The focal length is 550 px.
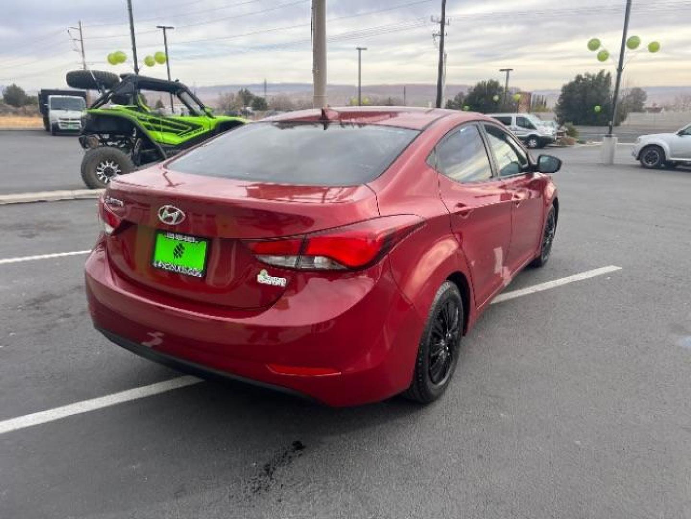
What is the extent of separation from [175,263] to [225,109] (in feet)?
251

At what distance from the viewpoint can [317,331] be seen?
2248mm

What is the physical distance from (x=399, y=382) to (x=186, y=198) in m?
1.28

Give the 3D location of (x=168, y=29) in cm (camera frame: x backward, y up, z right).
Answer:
(-4175, 1737, -1339)

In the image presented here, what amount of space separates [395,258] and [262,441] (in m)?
1.12

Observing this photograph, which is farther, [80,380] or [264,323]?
[80,380]

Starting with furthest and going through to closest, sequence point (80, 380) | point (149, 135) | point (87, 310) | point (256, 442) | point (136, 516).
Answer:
1. point (149, 135)
2. point (87, 310)
3. point (80, 380)
4. point (256, 442)
5. point (136, 516)

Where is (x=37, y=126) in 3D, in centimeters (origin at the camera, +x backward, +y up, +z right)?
(-4166, 1003, -2319)

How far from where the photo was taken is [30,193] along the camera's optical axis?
945 centimetres

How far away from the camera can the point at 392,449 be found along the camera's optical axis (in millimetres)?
2646

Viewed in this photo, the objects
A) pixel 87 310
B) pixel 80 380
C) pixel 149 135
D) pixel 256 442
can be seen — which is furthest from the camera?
pixel 149 135

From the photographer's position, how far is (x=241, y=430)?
2.79m

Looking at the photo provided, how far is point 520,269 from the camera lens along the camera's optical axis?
450 cm

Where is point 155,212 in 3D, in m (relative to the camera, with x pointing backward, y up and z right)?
(-2.49, 0.21, -0.86)

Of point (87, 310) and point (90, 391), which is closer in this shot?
point (90, 391)

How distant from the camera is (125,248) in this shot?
2.69 m

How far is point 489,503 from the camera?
2291 mm

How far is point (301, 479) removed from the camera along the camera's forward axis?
7.97ft

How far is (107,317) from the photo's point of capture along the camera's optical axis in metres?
2.76

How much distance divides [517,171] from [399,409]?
2.25m

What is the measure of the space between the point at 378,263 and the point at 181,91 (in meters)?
9.46

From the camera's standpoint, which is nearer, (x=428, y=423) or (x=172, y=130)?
(x=428, y=423)

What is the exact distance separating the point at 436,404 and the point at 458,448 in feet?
1.33
